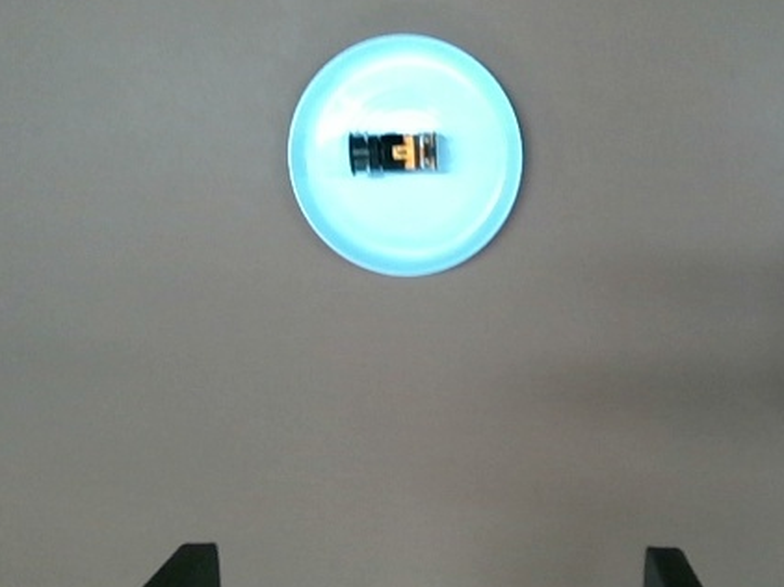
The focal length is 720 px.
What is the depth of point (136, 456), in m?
0.641
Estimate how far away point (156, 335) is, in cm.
62.0
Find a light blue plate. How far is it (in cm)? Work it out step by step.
Pixel: (400, 223)
Edge pixels: (405, 36), (405, 275)
Size in the image = 275 − 36 = 239 px
Real size ≈ 18.6 cm
Distance from the camera = focal length × real size / size in the image = 720 × 18.6 / 239 = 56.0 cm
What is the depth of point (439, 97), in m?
0.563
